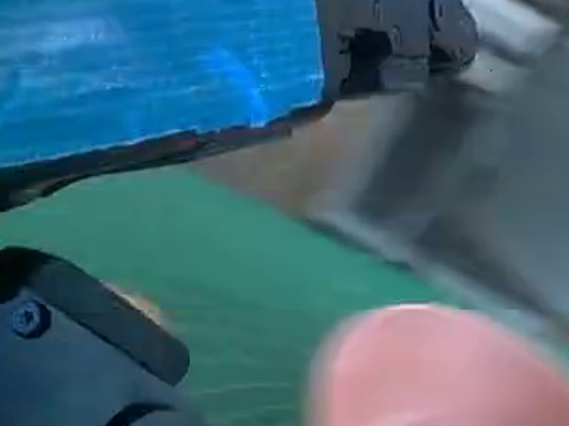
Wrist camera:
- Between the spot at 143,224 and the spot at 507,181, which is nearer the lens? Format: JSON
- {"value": "spot at 143,224"}
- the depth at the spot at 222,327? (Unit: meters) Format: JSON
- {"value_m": 0.475}
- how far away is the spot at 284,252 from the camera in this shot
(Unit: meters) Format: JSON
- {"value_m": 0.564}
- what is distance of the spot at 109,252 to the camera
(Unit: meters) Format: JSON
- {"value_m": 0.483}
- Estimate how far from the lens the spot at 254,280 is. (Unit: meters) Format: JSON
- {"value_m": 0.525}
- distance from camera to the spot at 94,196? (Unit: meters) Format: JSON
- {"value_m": 0.519}
